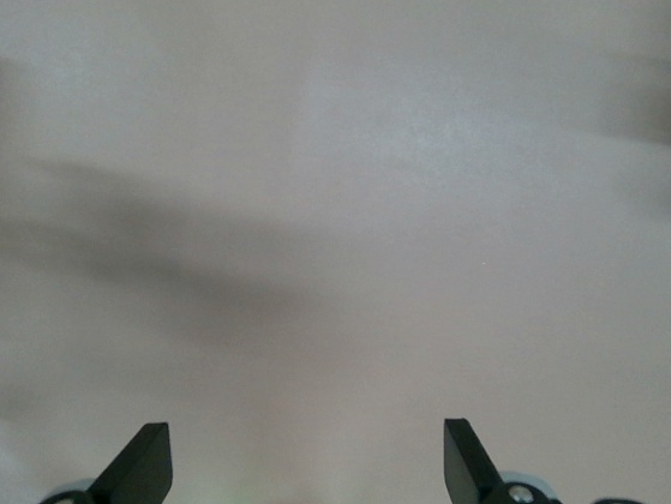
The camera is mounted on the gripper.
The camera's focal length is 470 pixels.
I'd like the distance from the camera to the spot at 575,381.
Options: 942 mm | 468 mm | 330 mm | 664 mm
664 mm
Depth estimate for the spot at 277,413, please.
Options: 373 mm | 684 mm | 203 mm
684 mm
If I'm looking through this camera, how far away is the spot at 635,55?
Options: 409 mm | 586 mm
586 mm
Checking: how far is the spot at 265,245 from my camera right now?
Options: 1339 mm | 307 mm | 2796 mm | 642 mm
642 mm
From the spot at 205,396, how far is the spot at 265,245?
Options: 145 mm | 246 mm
246 mm
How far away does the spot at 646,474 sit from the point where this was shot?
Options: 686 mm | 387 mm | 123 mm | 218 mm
686 mm
